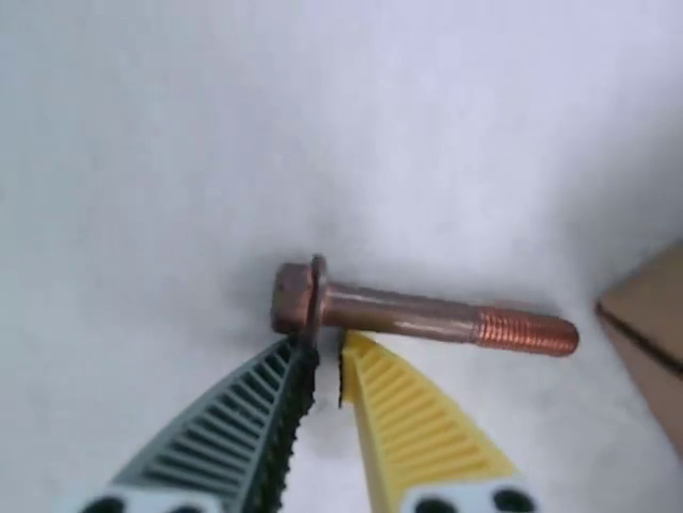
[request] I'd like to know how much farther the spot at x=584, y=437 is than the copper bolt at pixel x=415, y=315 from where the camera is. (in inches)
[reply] 0.8 in
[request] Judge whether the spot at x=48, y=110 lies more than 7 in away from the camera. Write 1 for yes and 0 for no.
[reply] 0
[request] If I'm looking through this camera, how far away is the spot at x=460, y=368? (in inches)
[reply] 5.7 in
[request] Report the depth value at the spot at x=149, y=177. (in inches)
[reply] 5.1 in
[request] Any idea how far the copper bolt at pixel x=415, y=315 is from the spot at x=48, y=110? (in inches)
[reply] 4.3 in
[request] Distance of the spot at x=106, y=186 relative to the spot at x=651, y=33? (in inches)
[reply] 5.9 in
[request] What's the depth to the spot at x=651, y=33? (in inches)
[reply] 4.9 in
